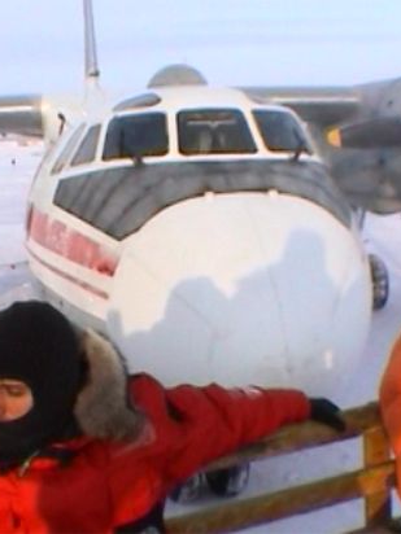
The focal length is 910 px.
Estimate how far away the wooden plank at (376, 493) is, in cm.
318.2
